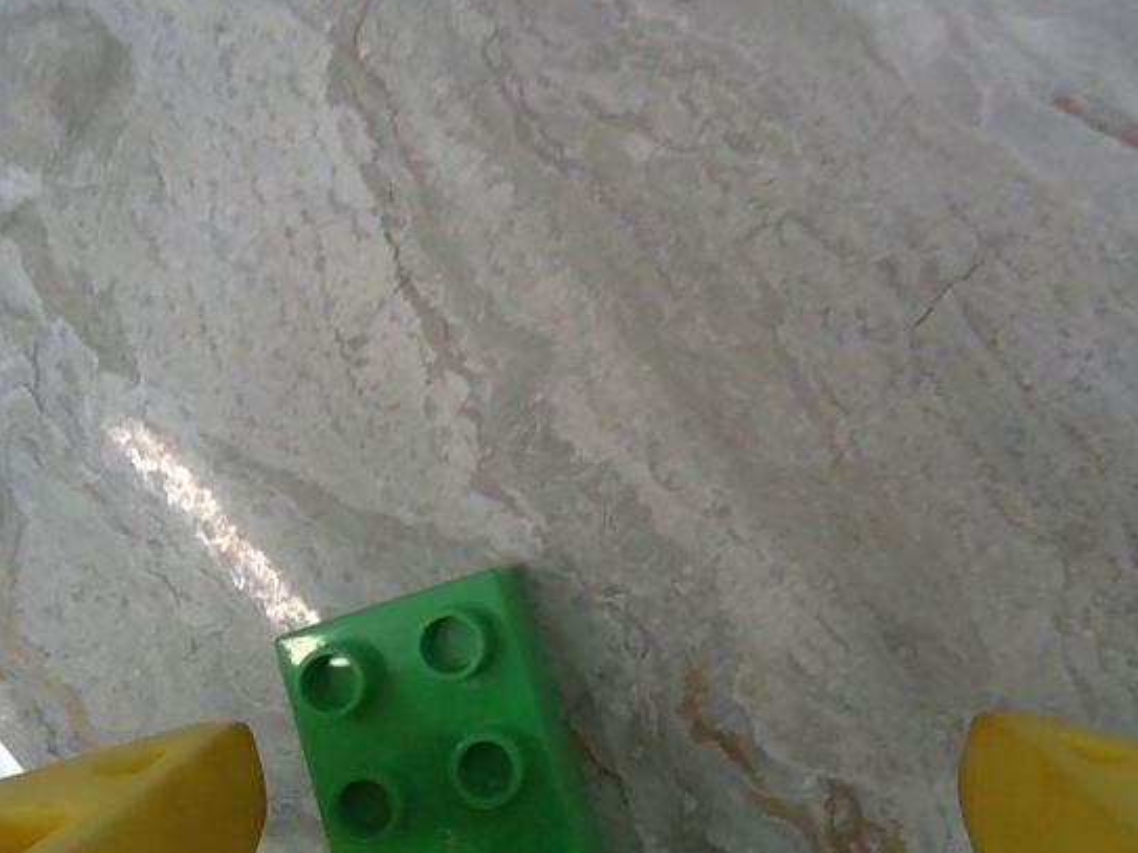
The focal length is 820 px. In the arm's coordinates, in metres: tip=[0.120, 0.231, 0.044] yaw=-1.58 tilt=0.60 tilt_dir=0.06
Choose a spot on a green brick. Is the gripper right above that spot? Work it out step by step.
Green brick: at (457, 786)
Where the gripper would land: (622, 715)
Offset right in the image ≈ -0.020 m
Offset up in the image ≈ -0.004 m
Image right, in the arm's axes = (cos(yaw), sin(yaw)) = (cos(-1.58), sin(-1.58)) = (-0.009, -1.000)
Image up, in the arm's axes = (-sin(yaw), cos(yaw)) = (1.000, -0.009)
Move = offset right × image right + offset up × image up = -0.020 × (-0.009, -1.000) + (-0.004) × (1.000, -0.009) = (-0.004, 0.020) m
New position = tip + move = (0.120, 0.231) + (-0.004, 0.020) = (0.116, 0.251) m
Length of the move = √((-0.004)² + 0.020²) = 0.02040 m
Lined up (within 0.02 m)? 0.02040 ≥ 0.02, so no
